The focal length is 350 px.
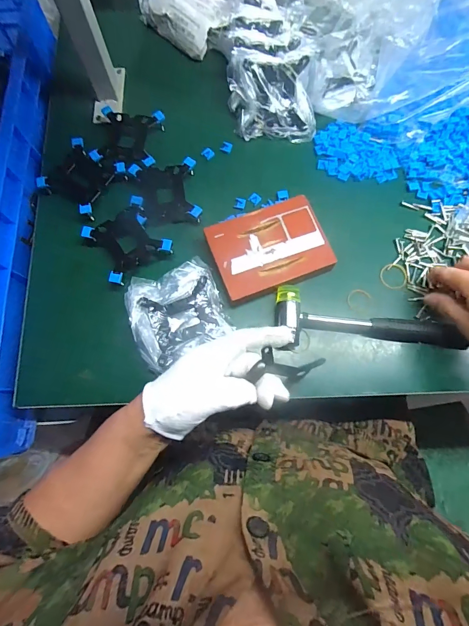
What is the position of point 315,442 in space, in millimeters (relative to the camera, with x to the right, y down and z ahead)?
(97, 154, 413)

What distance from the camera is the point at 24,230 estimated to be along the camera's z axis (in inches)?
18.42

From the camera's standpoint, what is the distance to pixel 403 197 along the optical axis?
47.0 cm

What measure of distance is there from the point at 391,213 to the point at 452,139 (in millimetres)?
145

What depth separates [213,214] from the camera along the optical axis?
0.464m

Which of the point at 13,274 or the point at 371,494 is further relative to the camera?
the point at 13,274

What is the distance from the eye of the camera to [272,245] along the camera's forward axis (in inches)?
16.67

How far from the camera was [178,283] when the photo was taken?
1.383 feet

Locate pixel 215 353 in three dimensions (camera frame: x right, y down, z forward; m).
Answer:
(-0.019, 0.040, 0.342)

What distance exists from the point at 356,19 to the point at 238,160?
0.928 feet

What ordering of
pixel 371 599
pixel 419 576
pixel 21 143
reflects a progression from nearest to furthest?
pixel 371 599
pixel 419 576
pixel 21 143

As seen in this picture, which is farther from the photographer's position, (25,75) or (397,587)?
(25,75)

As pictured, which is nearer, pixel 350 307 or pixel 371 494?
pixel 371 494

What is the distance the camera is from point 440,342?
0.409m

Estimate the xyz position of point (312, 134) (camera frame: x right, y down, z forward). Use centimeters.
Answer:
(11.0, -25.1, 48.8)

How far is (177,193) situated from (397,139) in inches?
12.34

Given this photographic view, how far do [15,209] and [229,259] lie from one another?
0.283 meters

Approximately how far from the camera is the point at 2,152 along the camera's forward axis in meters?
0.420

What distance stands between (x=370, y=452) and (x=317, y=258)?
0.943ft

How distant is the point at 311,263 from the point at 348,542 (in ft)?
0.941

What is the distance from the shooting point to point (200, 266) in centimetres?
42.6

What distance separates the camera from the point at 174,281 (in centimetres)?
42.1

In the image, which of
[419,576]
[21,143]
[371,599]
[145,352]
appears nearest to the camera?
[371,599]
